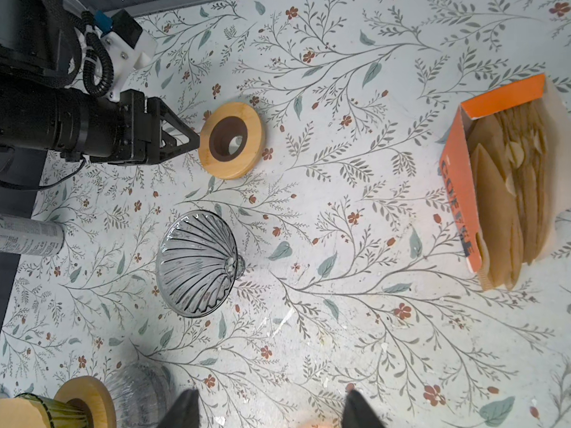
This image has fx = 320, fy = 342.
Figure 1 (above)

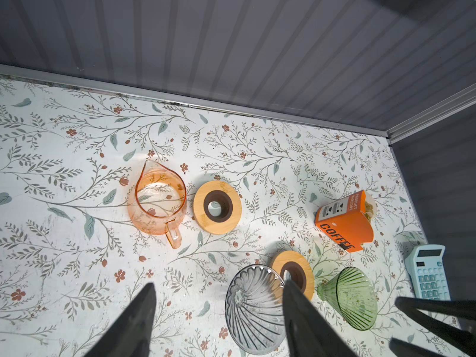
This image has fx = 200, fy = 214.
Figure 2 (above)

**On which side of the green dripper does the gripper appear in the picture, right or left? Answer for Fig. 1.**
right

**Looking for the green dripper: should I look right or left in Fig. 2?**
right

